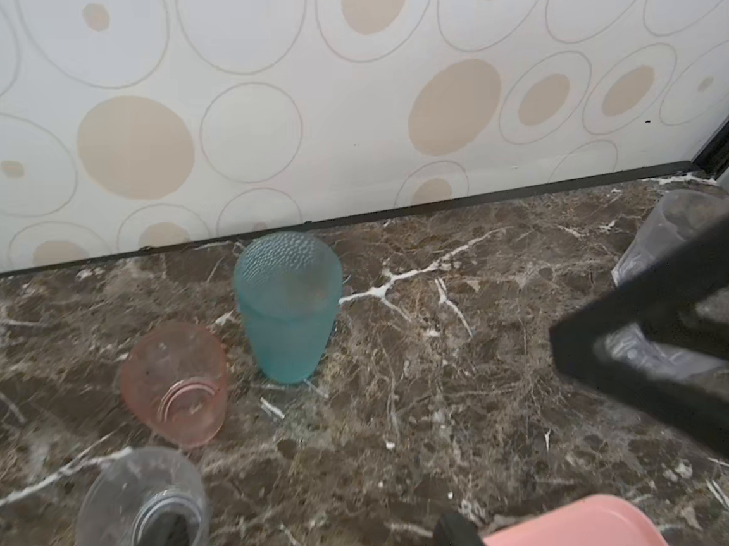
If fog creeps into the image from the bottom edge, which of the shorter pink tumbler at (174, 402) or the teal tumbler at (288, 268) is swallowed first? the shorter pink tumbler
If the robot grabbed the teal tumbler at (288, 268) when it meant to grab the shorter pink tumbler at (174, 402), did it err to the right or left? right
From the camera's view, which side of the shorter pink tumbler at (174, 402), right or left, is farther from the gripper? left
